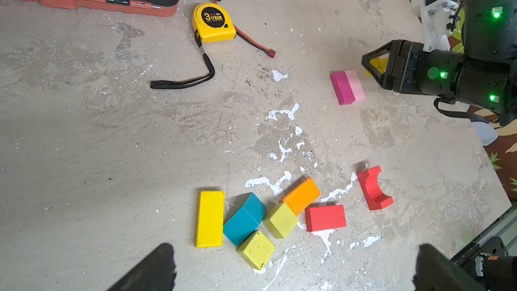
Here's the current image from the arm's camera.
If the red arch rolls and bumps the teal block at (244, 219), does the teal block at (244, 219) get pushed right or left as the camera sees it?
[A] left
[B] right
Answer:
[A] left
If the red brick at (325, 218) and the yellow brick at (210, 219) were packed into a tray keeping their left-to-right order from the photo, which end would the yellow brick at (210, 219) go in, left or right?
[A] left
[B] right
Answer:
[A] left
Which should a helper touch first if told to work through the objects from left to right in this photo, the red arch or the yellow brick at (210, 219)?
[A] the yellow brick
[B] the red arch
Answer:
[A] the yellow brick
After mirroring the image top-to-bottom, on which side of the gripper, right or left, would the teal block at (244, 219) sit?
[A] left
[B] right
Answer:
[A] left
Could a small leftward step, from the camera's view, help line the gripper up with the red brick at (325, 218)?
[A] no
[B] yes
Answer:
[A] no
